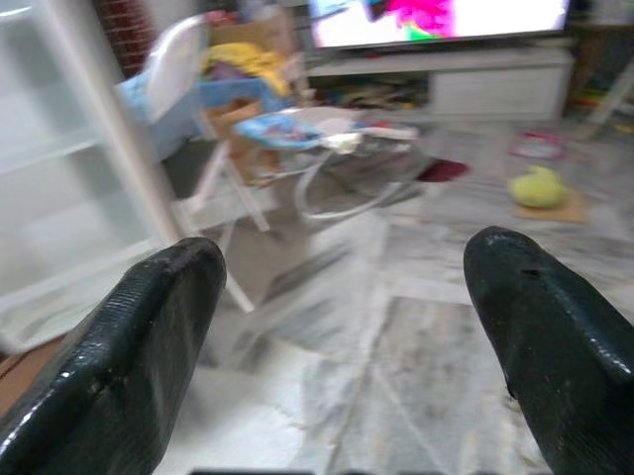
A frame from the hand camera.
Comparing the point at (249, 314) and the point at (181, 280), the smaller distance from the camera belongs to the point at (181, 280).
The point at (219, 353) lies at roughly 42.5 inches from the camera.
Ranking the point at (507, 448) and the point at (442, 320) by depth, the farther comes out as the point at (442, 320).
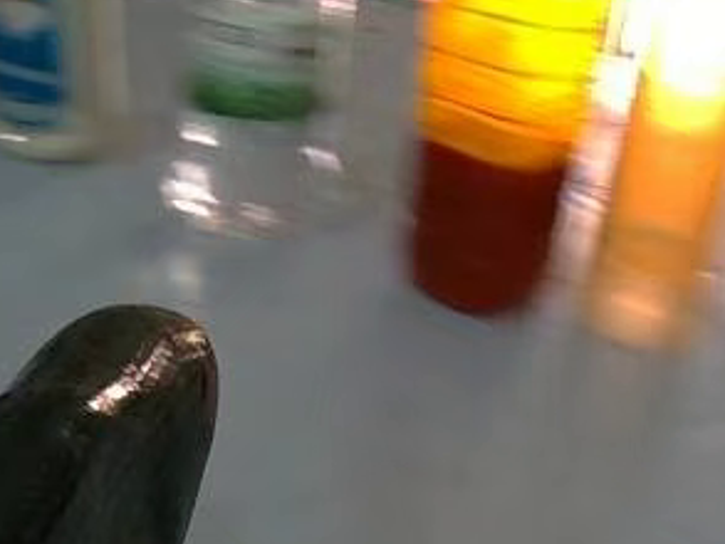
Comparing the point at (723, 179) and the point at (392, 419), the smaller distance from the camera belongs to the point at (392, 419).
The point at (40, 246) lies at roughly 15.3 inches from the camera.
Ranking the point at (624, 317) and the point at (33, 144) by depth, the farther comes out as the point at (33, 144).
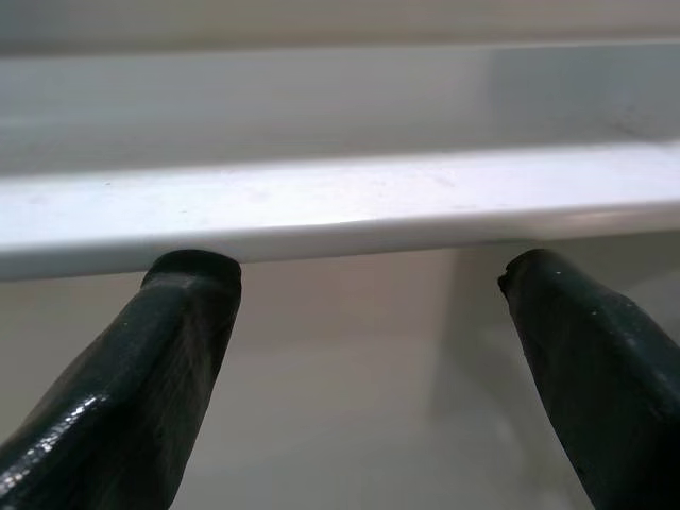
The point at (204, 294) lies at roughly 3.1 inches from the camera.
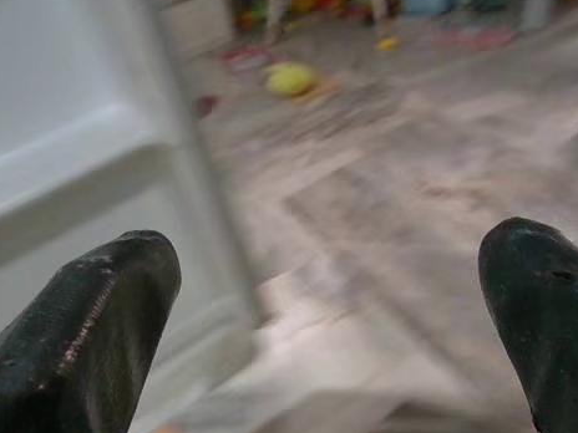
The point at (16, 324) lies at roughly 2.7 inches from the camera.
